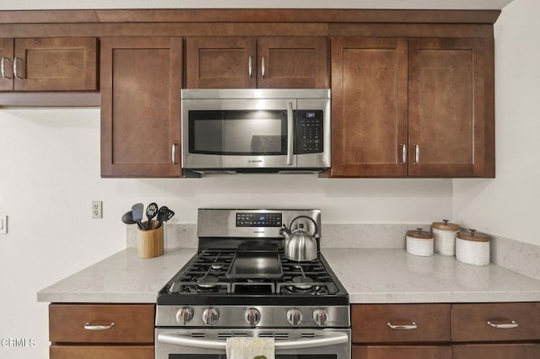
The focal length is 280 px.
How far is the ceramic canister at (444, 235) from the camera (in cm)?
169.9
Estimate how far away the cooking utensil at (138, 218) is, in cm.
171.3
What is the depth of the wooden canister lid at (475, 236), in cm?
156.1
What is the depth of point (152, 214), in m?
1.738
